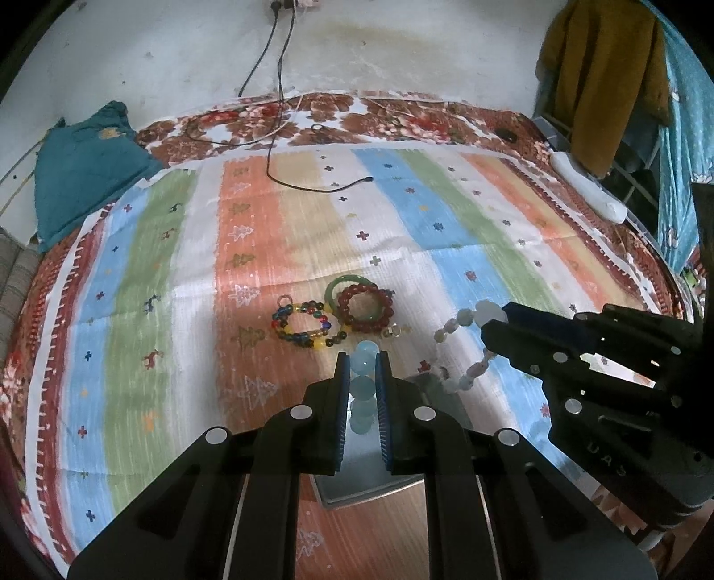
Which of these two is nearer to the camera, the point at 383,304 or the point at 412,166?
the point at 383,304

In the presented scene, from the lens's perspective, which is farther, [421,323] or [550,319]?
[421,323]

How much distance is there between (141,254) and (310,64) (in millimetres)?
809

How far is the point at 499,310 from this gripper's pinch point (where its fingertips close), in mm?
80

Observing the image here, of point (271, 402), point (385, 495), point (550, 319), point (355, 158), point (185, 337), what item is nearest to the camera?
point (550, 319)

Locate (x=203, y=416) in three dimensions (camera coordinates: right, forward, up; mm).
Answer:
(-165, 232, -127)

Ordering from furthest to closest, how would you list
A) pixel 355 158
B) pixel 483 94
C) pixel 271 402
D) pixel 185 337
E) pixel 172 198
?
1. pixel 483 94
2. pixel 355 158
3. pixel 172 198
4. pixel 185 337
5. pixel 271 402

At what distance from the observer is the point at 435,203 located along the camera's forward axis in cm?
51.7

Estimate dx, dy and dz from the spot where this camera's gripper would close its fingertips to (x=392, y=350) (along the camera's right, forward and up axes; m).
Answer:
(0.037, 0.189, -0.031)

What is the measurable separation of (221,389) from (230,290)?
5.43 inches

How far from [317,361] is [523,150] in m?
1.092

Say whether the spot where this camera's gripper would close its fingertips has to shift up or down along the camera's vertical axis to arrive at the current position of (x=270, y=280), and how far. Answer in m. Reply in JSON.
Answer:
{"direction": "up", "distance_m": 0.053}

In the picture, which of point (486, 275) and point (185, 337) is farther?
point (486, 275)

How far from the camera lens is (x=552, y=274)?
44.4 centimetres

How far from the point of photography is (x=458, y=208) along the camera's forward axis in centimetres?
51.8

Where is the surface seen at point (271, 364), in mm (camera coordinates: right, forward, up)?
(-99, 285, -77)

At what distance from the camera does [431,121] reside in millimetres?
797

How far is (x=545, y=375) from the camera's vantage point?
9.2 cm

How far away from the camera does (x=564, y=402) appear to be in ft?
0.234

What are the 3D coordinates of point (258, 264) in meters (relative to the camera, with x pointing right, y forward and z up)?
(-0.147, 0.371, 0.043)

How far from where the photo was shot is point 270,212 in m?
0.443

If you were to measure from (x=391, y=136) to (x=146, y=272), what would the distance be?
0.725 metres

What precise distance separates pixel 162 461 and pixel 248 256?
300mm

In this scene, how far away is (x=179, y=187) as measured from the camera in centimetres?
46.7

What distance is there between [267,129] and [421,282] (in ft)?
2.082

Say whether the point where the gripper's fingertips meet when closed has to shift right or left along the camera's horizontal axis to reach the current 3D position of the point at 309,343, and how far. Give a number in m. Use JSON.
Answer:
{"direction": "left", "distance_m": 0.060}

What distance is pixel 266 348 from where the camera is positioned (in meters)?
0.296
